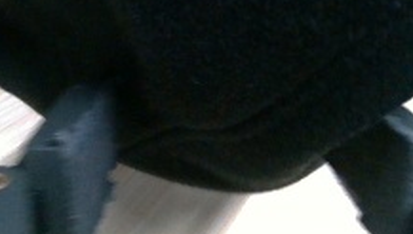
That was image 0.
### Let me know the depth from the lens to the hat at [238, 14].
8.6 centimeters

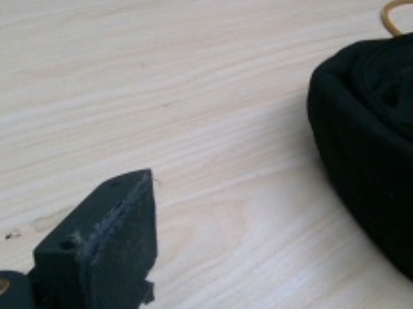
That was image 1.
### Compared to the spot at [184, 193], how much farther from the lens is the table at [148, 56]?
10.5 centimeters

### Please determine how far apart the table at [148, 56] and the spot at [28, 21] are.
10.7 centimeters

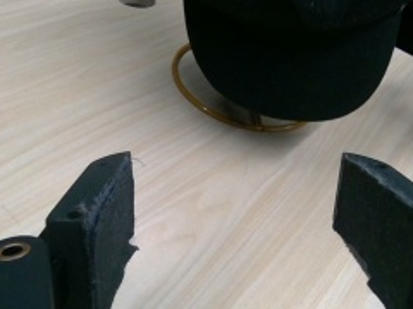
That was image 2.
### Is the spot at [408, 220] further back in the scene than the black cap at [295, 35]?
no

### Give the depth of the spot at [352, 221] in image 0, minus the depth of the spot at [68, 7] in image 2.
-18.0 centimeters

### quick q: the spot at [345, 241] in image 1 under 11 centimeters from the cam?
no

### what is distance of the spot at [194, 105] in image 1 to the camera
27.5 centimeters

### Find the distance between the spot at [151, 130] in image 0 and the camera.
9.6 centimeters

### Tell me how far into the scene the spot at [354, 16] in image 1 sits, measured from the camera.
40.5 centimeters

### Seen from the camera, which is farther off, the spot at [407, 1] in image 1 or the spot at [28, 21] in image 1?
the spot at [407, 1] in image 1

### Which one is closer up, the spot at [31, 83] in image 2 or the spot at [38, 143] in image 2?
the spot at [38, 143] in image 2

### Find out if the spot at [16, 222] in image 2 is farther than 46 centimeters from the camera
no

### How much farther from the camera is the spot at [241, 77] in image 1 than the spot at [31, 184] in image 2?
4.6 centimeters

